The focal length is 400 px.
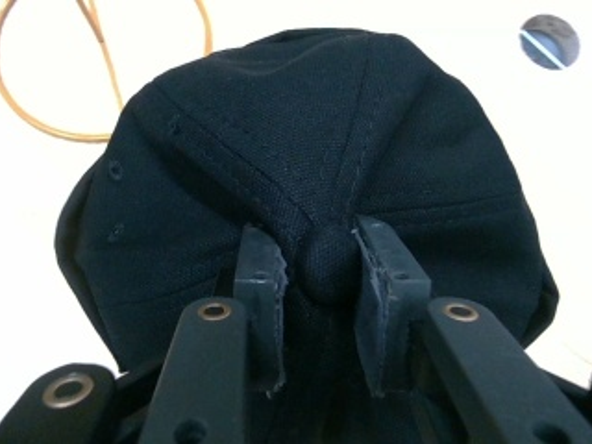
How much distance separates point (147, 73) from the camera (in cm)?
28.6

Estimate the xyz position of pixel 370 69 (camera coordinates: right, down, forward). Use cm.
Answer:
(2.2, -4.6, 12.1)

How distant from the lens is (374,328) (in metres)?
0.08

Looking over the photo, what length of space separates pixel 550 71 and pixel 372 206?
29.3 centimetres

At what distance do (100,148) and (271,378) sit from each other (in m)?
0.24

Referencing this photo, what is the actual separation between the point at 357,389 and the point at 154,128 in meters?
0.09

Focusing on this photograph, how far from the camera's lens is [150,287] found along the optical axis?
0.12 metres

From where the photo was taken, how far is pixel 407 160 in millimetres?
125

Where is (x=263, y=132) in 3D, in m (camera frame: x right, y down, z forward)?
(-0.009, -0.023, 0.105)

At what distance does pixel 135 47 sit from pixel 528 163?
0.984 feet

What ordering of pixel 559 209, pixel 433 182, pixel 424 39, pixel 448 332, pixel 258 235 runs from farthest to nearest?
pixel 424 39 → pixel 559 209 → pixel 433 182 → pixel 258 235 → pixel 448 332

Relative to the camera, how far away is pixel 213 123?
0.11 meters

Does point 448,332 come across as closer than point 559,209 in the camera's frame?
Yes

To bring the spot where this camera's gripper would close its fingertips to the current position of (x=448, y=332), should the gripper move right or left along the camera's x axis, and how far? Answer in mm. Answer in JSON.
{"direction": "right", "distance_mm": 20}

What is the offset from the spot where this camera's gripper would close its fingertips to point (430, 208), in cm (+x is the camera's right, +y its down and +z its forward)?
(3.5, -1.0, 0.6)

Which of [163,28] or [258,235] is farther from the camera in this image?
[163,28]

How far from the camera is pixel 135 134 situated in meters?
0.13

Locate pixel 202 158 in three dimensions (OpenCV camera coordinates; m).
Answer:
(-0.025, -0.017, 0.106)

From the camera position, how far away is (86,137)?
0.886ft

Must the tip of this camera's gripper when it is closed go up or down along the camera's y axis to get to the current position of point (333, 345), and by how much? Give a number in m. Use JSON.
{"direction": "down", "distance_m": 0.022}

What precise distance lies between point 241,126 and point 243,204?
0.070 ft

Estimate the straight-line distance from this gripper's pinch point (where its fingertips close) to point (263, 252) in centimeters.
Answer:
2.7

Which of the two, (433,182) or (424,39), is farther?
(424,39)

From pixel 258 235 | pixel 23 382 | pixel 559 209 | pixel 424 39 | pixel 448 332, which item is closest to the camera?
pixel 448 332

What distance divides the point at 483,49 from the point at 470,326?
12.43 inches

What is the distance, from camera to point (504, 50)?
12.57 inches

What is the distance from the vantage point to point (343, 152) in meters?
0.10
